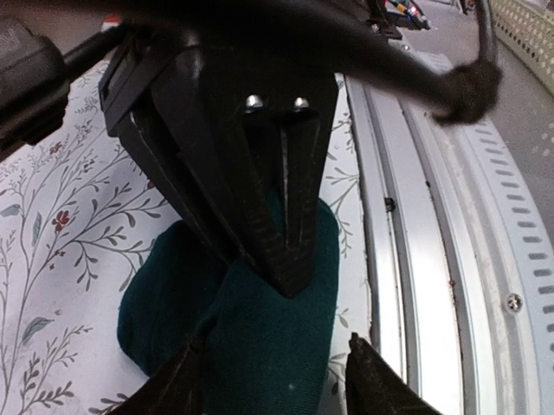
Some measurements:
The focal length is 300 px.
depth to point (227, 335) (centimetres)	8.3
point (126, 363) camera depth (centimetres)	10.7
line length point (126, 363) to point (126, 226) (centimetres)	7.6
